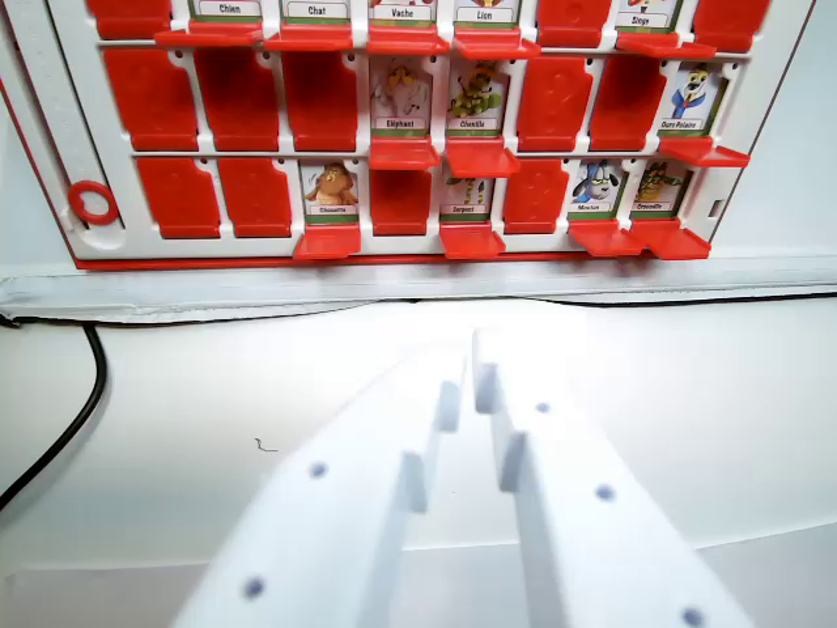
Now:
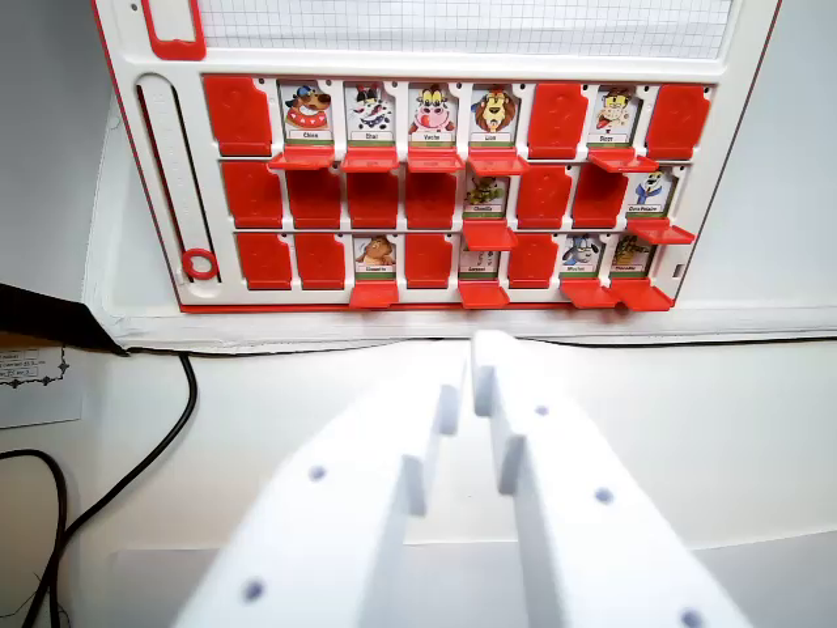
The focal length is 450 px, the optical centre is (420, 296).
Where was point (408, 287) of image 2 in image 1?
[375, 233]
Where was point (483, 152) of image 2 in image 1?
[474, 35]
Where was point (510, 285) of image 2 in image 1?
[506, 230]
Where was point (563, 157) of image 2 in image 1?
[582, 45]
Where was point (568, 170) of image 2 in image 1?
[588, 66]
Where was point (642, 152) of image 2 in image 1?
[688, 39]
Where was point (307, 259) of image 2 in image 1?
[239, 195]
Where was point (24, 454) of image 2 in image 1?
out of view
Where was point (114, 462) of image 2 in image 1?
[5, 462]
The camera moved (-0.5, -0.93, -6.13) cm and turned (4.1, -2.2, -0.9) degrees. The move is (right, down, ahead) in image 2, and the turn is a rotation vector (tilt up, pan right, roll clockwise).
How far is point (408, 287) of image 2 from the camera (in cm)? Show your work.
Same point in image 1: (375, 233)
Lens distortion: small
Corrected for the turn = (375, 233) rotated by (-4.1, 2.2, 0.9) degrees = (393, 265)
Parallax in y = 265 − 287 = -22 px
Pixels from centre = 265 − 296 = -31 px
Depth = (focal length × move down − pixels from centre × move ahead) ÷ parallax = (450 × (-0.93) − (-31) × (-6.13)) ÷ (-22) = (-418.5 − 190.03) ÷ (-22) = -608.53 ÷ (-22) = 27.7 cm
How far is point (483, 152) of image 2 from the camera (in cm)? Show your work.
Same point in image 1: (474, 35)
Lens distortion: small
Corrected for the turn = (474, 35) rotated by (-4.1, 2.2, 0.9) degrees = (493, 76)
Parallax in y = 76 − 152 = -76 px
Pixels from centre = 76 − 296 = -220 px
Depth = (focal length × move down − pixels from centre × move ahead) ÷ parallax = (450 × (-0.93) − (-220) × (-6.13)) ÷ (-76) = (-418.5 − 1348.6) ÷ (-76) = -1767.1 ÷ (-76) = 23.3 cm
